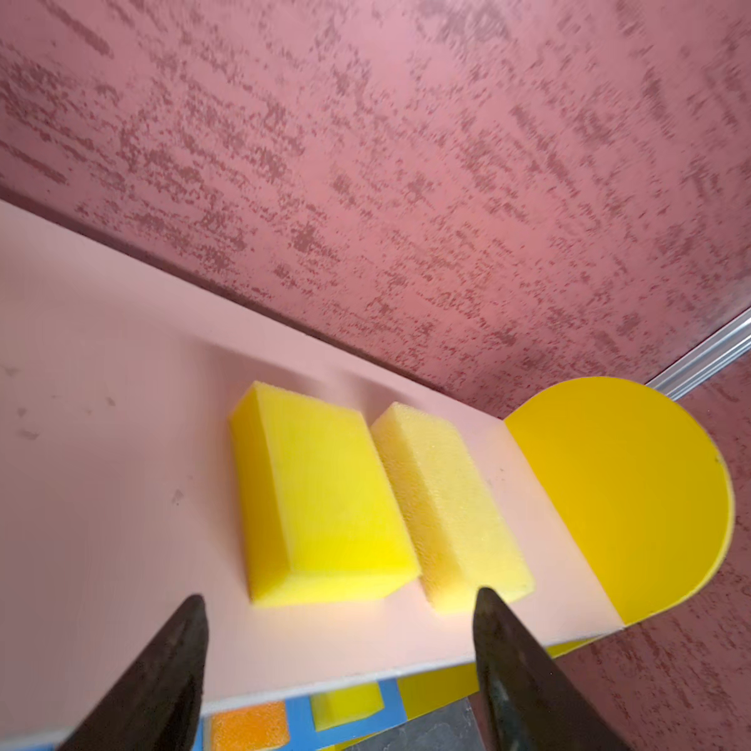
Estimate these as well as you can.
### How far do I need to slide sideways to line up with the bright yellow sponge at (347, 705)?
Something like 0.9 cm right.

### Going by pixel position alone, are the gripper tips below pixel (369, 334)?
Yes.

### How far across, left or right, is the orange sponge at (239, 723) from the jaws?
8.2 cm left, approximately.

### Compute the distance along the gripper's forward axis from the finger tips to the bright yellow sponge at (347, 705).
16.8 cm along the approach axis.

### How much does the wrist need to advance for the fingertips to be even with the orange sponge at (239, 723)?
13.1 cm along the approach axis.

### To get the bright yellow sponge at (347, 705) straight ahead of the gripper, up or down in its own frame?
It's down.

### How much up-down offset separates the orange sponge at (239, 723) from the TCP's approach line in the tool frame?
Approximately 31.3 cm down.

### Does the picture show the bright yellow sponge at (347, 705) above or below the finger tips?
The bright yellow sponge at (347, 705) appears below the finger tips in the picture.

